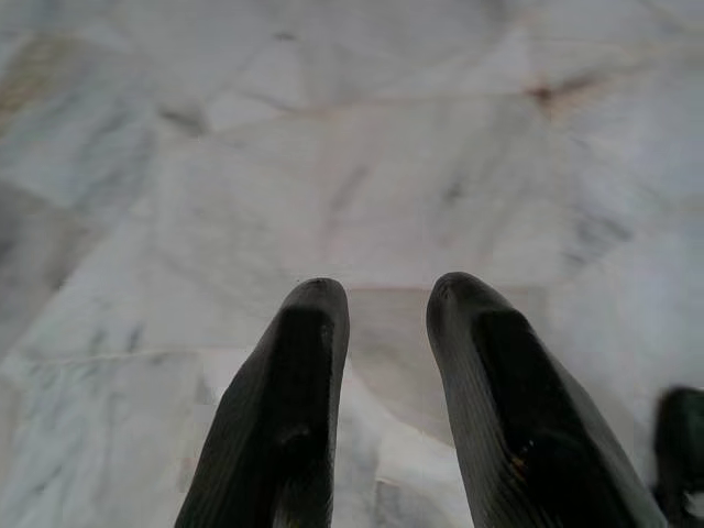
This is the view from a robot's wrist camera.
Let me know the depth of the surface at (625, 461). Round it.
6cm
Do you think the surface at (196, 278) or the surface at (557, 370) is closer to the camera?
the surface at (557, 370)
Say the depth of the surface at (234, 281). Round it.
79cm
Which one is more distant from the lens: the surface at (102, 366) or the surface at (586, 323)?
the surface at (102, 366)
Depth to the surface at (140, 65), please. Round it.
88cm
